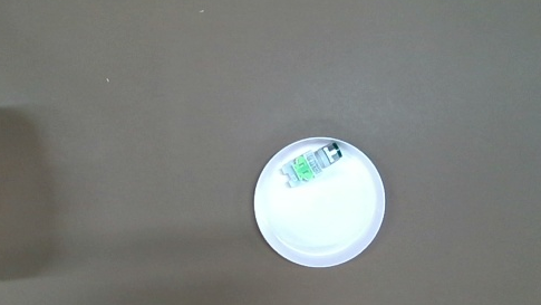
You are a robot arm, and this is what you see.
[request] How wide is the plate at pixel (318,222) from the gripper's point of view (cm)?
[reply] 18.4
